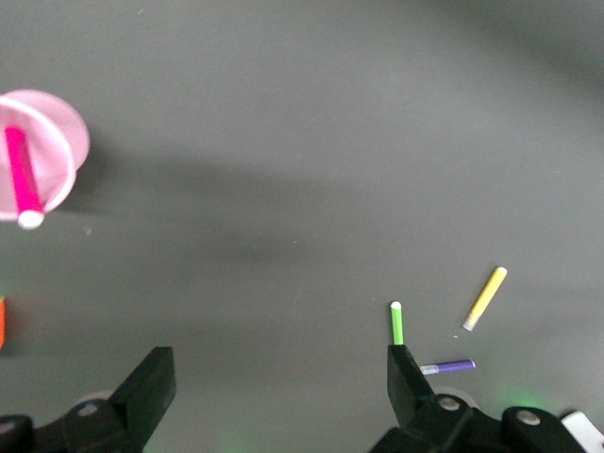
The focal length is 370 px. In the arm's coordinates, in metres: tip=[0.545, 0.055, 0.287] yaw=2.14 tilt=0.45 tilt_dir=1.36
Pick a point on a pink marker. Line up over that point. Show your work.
Pink marker: at (30, 209)
Spot straight below the gripper: (211, 193)
Gap right in the picture ≈ -0.139 m
Gap up in the picture ≈ 0.037 m (as if seen from straight overhead; perspective puts the point's pixel below the landing spot)
Picture right, in the arm's axes = (cos(yaw), sin(yaw)) = (cos(2.14), sin(2.14)) = (-0.539, 0.842)
Picture up, in the arm's axes = (-sin(yaw), cos(yaw)) = (-0.842, -0.539)
Move = gap right · picture right + gap up · picture up = -0.139 · (-0.539, 0.842) + 0.037 · (-0.842, -0.539) = (0.044, -0.137) m
New position = tip + move = (0.545, 0.055) + (0.044, -0.137) = (0.589, -0.082) m
Distance to move = √(0.044² + (-0.137)²) = 0.144 m
Lined up before moving (within 0.02 m)? 0.144 ≥ 0.02, so no
